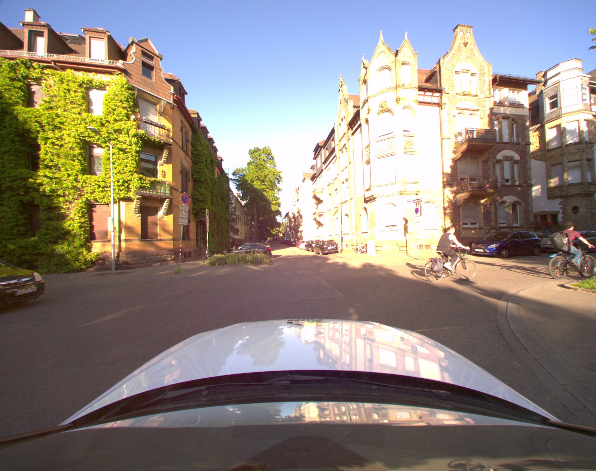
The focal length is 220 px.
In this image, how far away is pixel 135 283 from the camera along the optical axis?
8.72m

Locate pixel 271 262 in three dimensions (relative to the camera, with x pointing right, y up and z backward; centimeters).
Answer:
(-206, -192, -1513)

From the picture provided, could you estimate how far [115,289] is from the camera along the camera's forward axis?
7464 mm

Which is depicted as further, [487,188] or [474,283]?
[487,188]

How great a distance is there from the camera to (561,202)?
68.2 feet

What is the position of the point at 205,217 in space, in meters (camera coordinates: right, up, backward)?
(-8.68, 1.46, -19.97)

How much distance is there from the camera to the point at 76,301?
5966 mm

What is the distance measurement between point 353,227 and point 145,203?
54.9 ft

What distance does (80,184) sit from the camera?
12116mm

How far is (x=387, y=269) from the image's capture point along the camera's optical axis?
960 centimetres

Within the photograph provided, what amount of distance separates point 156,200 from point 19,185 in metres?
5.98

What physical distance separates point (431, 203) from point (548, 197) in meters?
14.9

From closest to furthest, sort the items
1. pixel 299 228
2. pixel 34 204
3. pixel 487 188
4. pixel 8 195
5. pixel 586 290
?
pixel 586 290 < pixel 8 195 < pixel 34 204 < pixel 487 188 < pixel 299 228

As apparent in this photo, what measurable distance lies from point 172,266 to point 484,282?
1510 cm

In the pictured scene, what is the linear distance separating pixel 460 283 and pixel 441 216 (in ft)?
40.3

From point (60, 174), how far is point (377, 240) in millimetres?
20069

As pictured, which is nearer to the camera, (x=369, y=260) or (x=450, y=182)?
(x=369, y=260)

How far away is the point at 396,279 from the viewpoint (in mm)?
7307

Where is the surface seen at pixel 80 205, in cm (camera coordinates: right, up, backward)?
(-1227, 159, -1235)

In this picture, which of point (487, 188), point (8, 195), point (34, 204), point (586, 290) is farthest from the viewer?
point (487, 188)

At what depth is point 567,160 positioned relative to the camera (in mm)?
20206

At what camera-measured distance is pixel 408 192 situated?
16372mm

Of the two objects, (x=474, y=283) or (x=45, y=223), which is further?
(x=45, y=223)
